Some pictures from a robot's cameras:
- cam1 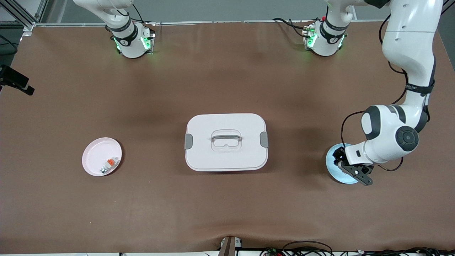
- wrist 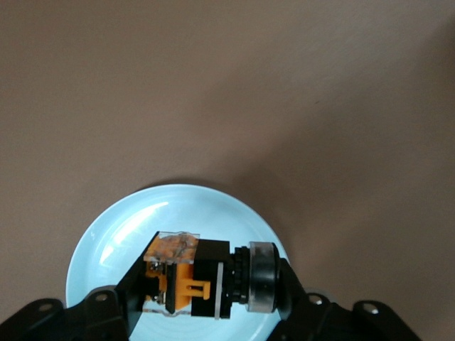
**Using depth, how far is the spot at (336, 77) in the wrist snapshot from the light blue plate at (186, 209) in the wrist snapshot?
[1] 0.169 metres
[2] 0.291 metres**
[1] 0.169 metres

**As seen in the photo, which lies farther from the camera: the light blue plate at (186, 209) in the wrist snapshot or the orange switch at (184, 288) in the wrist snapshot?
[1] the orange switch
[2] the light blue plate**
[2] the light blue plate

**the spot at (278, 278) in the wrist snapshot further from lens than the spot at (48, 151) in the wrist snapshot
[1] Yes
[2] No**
[2] No

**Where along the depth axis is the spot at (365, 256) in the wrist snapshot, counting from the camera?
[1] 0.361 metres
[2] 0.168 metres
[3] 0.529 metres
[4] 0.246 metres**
[4] 0.246 metres

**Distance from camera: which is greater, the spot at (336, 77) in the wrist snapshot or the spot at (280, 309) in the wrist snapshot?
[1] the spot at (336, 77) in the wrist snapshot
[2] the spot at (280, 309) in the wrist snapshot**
[1] the spot at (336, 77) in the wrist snapshot

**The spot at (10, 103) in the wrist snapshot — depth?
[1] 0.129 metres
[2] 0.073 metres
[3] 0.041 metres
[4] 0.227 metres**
[4] 0.227 metres

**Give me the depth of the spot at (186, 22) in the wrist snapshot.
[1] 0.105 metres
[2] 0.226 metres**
[2] 0.226 metres

